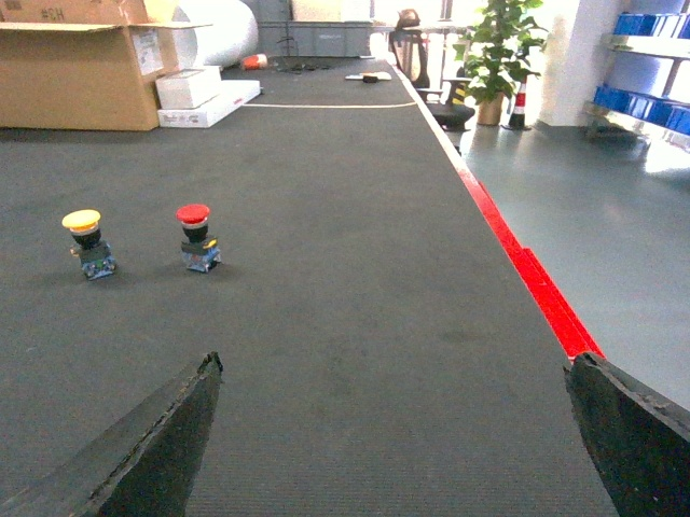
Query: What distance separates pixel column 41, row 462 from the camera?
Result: Its depth is about 31.9 centimetres.
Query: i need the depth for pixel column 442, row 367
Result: I'd estimate 40.5 centimetres.
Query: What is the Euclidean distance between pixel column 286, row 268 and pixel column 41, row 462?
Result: I'd say 31.1 centimetres.
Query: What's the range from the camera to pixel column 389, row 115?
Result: Its depth is about 132.3 centimetres.
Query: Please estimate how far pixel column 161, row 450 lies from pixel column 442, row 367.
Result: Around 35.6 centimetres, point to point.
